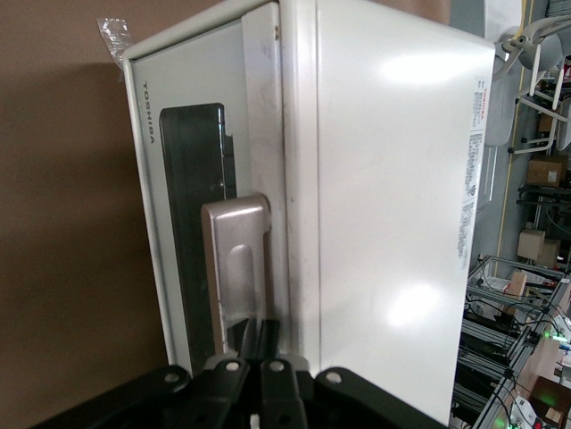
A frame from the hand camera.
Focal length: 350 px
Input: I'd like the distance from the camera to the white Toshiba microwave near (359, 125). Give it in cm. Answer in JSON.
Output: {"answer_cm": 15.1}
